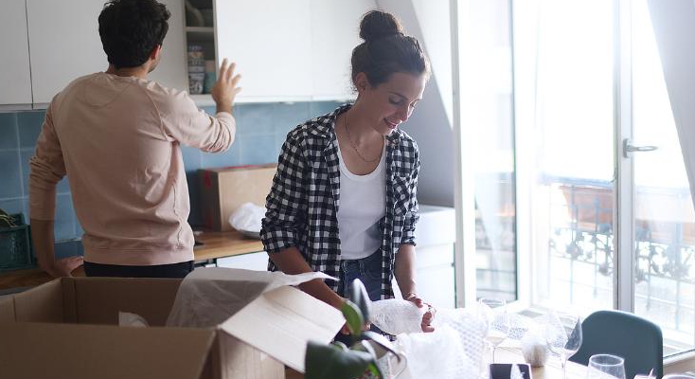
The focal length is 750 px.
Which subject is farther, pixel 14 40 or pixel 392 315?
pixel 14 40

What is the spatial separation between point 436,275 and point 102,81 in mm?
2035

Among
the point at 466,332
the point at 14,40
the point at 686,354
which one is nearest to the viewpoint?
the point at 466,332

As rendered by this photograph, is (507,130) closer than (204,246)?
No

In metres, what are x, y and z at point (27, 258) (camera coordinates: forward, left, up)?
(2.82, 1.20, -0.26)

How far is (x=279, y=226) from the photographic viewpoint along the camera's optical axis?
1.87 meters

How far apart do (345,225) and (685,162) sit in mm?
1491

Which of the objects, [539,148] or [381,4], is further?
[539,148]

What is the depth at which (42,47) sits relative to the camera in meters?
2.76

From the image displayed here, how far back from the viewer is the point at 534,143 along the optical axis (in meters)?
4.66

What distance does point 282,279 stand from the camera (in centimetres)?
123

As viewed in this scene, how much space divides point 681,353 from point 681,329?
0.17m

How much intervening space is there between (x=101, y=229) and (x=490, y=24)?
217 cm

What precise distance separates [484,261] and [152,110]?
2.21 m

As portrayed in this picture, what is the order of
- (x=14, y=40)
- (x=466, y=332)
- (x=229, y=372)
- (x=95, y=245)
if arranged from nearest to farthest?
1. (x=229, y=372)
2. (x=466, y=332)
3. (x=95, y=245)
4. (x=14, y=40)

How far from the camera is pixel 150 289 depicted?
1.35 metres

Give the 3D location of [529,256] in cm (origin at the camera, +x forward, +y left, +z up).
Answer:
(439, -107, -39)

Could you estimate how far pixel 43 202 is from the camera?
2162 mm

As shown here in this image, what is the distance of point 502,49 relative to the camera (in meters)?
3.55

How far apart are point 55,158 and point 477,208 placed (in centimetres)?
215

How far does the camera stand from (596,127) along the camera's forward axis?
4.30m

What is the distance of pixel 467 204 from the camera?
128 inches

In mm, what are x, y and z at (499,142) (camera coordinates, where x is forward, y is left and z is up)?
(3665, -743, 229)
